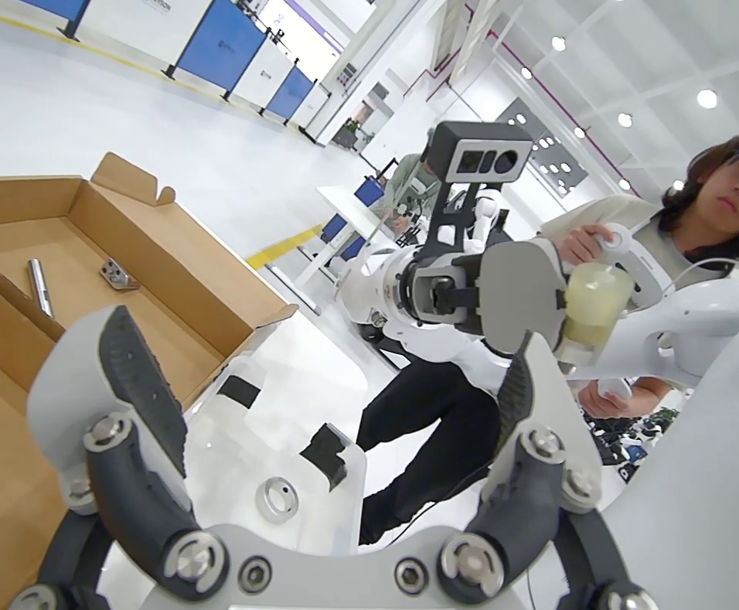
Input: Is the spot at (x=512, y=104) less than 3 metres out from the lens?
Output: No.
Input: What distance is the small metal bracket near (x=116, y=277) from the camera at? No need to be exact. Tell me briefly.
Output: About 0.45 metres from the camera.
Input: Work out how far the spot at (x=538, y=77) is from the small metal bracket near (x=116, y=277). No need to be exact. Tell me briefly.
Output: I get 7.43 metres.
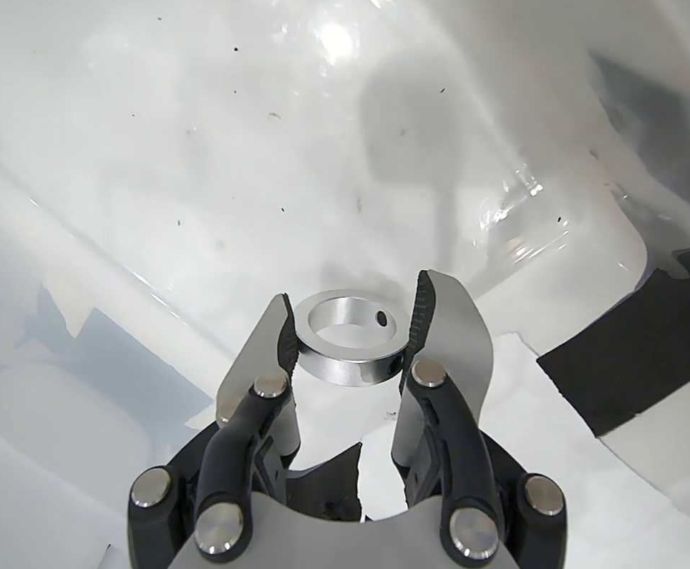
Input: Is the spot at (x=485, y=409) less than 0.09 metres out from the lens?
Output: No.
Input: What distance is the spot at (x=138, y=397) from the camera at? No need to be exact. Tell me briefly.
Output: About 0.25 metres from the camera.
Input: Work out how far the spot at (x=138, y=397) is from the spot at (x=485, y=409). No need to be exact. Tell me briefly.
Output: I get 0.23 metres.
